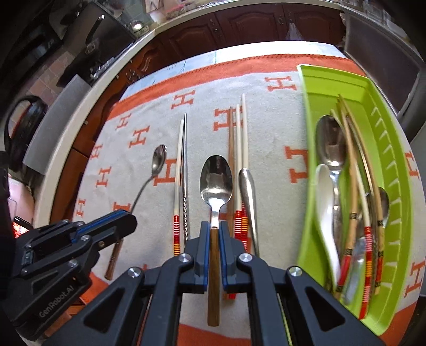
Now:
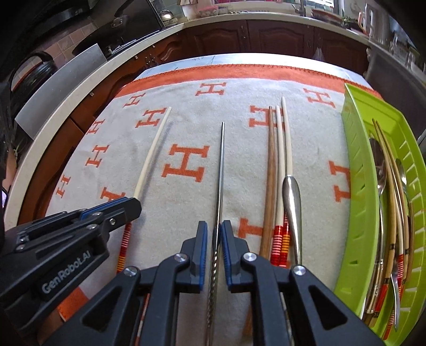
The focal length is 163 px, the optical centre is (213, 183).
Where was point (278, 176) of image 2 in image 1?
[236, 171]
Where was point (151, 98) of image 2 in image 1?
[137, 118]
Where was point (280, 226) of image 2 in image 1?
[239, 211]
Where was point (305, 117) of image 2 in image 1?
[264, 109]
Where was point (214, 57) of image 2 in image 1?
[186, 63]
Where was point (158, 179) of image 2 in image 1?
[151, 188]
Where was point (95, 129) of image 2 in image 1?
[97, 154]
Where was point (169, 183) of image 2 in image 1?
[159, 190]
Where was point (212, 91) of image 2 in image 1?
[183, 102]
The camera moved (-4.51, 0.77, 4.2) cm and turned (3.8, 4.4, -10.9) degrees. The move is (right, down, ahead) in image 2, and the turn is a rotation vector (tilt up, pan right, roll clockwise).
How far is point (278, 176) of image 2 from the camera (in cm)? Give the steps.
Match in image 1: (236, 171)
Lens distortion: small
Corrected for the turn = (236, 171) rotated by (-3.8, -4.4, 10.9) degrees = (224, 185)
Parallax in x = 224 - 278 = -54 px
Pixels from centre = 224 - 213 = 11 px
Depth = (focal length * move right - pixels from centre * move ahead) / parallax = (163 * (-4.51) - 11 * 4.2) / (-54) = (-735.13 - 46.2) / (-54) = -781.33 / (-54) = 14.5 cm
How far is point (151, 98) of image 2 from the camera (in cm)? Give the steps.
Match in image 1: (137, 118)
Lens distortion: too large to triangulate
Estimated depth ≈ 26.4 cm
